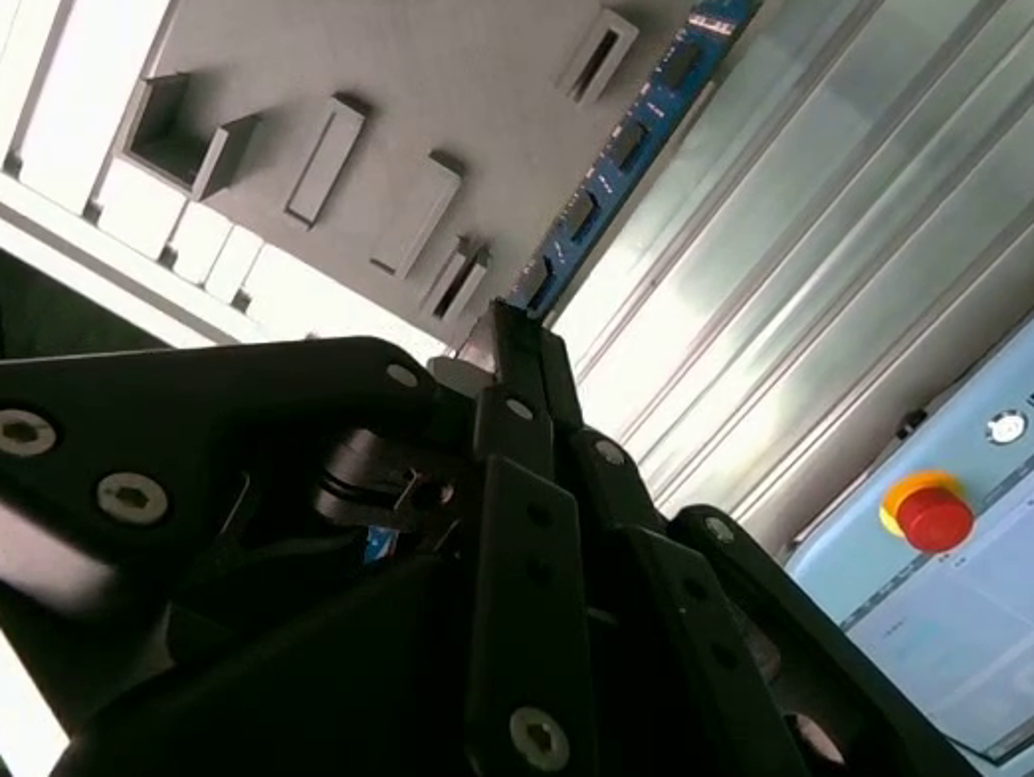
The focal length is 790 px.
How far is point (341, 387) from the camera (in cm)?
10.3
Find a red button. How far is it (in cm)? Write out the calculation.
Location: (931, 516)
Endpoints: (911, 496), (958, 544)
Apparent size = √((958 - 911)² + (544 - 496)²) = 67 px
Actual size ≈ 2.8 cm
Depth = focal length · actual size / apparent size = 790 · 2.8 / 67 = 33.0 cm
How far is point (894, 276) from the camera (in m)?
0.36
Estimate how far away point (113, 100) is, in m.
0.34
